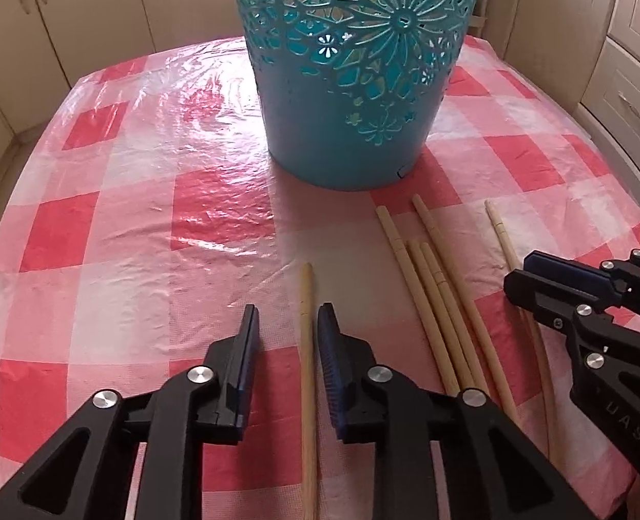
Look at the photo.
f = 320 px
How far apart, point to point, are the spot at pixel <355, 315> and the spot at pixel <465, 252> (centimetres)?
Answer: 6.9 centimeters.
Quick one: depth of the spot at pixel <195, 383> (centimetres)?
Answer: 7.4 centimeters.
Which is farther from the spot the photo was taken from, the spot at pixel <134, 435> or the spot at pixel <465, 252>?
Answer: The spot at pixel <465, 252>.
